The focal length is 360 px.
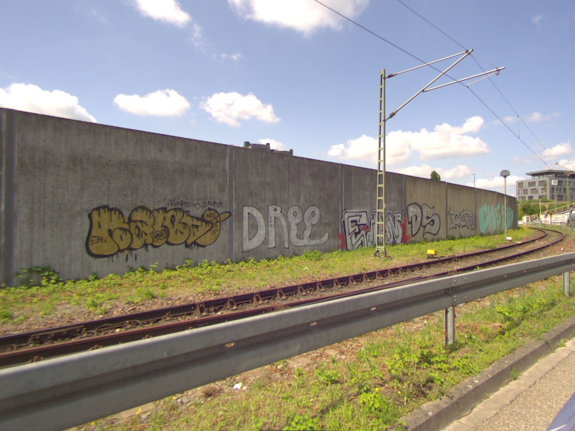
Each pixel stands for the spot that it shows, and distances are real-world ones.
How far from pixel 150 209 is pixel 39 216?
267 centimetres

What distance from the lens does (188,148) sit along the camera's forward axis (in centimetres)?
1159

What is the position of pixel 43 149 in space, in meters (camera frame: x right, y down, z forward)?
(-6.02, -1.57, 9.11)

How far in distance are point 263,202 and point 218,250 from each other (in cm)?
255

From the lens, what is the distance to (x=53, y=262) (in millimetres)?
9202

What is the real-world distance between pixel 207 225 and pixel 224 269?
5.10 feet

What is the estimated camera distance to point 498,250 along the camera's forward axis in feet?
56.9

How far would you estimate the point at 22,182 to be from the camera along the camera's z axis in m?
8.82

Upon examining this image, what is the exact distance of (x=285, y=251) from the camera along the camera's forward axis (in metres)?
14.2

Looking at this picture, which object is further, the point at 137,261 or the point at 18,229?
the point at 137,261

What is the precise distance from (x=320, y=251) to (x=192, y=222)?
539 centimetres

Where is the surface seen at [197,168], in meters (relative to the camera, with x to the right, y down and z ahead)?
(-2.94, -1.47, 11.80)

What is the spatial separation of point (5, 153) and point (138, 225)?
134 inches

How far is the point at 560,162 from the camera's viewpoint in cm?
3543

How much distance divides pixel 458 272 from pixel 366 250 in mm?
6805

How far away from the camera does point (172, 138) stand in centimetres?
1125

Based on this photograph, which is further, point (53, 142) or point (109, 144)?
point (109, 144)

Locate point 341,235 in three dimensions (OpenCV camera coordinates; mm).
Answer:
(2493, 878, 16419)

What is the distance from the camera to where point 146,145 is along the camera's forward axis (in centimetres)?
1072

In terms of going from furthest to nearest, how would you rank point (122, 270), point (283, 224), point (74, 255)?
point (283, 224) > point (122, 270) > point (74, 255)

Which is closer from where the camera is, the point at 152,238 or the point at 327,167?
the point at 152,238

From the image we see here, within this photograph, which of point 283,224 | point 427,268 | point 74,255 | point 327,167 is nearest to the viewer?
point 74,255

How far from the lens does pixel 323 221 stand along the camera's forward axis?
617 inches
